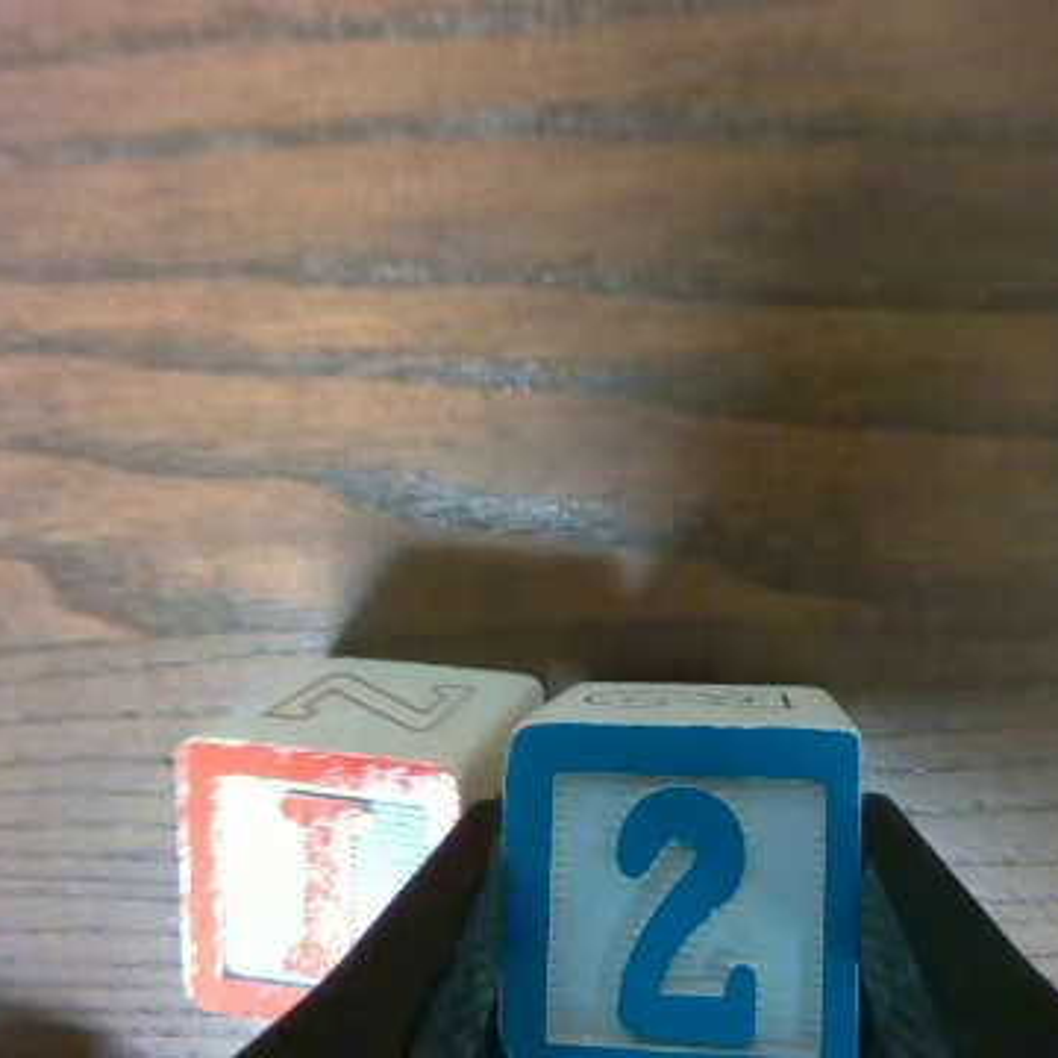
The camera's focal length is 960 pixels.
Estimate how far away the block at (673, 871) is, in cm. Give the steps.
Real size: about 2.9 cm
Opposite edges: (506, 871), (859, 871)
Apparent size = 859 - 506 = 353 px
Distance = focal length * real size / apparent size = 960 * 2.9 / 353 = 7.9 cm
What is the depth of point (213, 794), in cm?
9.4
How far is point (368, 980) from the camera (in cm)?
6.3
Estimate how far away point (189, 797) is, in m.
0.095
